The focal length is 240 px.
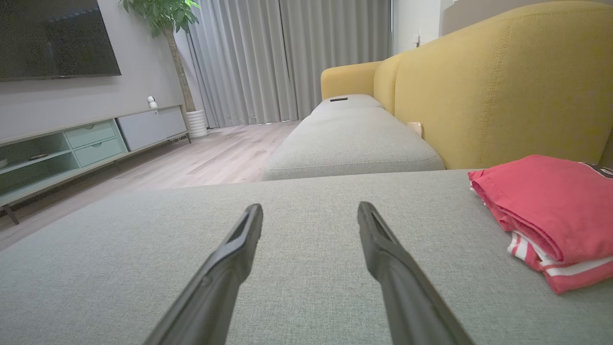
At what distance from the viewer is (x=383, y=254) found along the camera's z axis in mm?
79

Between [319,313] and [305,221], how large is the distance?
0.137m

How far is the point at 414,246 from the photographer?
261 millimetres

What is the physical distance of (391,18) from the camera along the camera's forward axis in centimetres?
306.9

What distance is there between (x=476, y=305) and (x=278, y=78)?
3974 millimetres

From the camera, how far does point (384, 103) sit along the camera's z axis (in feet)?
5.911

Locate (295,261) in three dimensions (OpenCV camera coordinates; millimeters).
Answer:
(-12, 78, 261)

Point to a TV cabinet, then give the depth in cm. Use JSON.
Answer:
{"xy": [72, 148], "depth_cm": 171.0}

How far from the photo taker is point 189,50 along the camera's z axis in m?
3.674

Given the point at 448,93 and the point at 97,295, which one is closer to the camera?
the point at 97,295

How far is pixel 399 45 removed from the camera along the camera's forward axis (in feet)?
8.910

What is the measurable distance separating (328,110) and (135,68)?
8.400 ft

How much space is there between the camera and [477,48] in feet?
1.761

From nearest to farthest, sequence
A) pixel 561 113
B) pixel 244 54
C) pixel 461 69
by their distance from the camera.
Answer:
pixel 561 113, pixel 461 69, pixel 244 54

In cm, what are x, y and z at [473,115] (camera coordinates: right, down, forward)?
(40.2, -18.2, 55.8)

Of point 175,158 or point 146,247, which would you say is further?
point 175,158

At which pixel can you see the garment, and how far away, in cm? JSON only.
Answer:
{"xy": [550, 210], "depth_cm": 22.9}

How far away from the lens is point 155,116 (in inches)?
99.03

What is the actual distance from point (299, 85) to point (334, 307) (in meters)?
3.873
